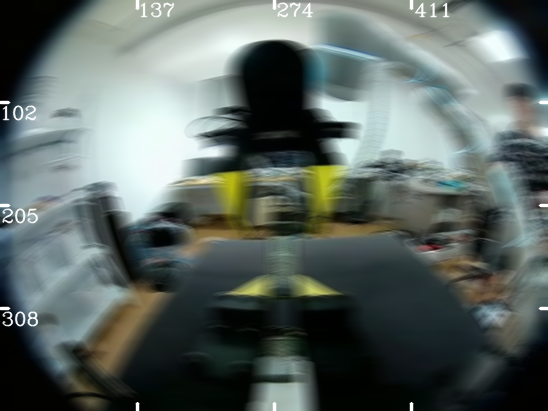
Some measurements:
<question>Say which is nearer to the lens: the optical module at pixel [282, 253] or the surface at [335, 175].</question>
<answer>The optical module at pixel [282, 253].</answer>
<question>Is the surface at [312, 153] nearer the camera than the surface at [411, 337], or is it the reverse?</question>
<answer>The surface at [312, 153].</answer>
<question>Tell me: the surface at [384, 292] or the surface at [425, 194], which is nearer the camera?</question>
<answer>The surface at [384, 292].</answer>
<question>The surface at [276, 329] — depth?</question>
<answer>11.4 cm.</answer>
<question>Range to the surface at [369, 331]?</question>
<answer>22.8 cm.</answer>
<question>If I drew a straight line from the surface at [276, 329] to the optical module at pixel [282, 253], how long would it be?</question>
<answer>6.5 cm.</answer>
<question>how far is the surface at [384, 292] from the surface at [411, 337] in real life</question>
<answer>13.3 cm.</answer>
